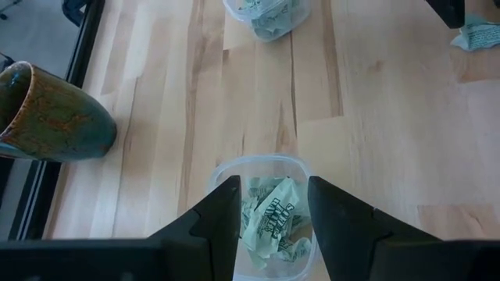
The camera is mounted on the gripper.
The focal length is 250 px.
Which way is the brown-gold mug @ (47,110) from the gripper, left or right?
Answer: left
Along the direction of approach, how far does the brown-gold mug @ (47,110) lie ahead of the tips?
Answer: 15.0 centimeters
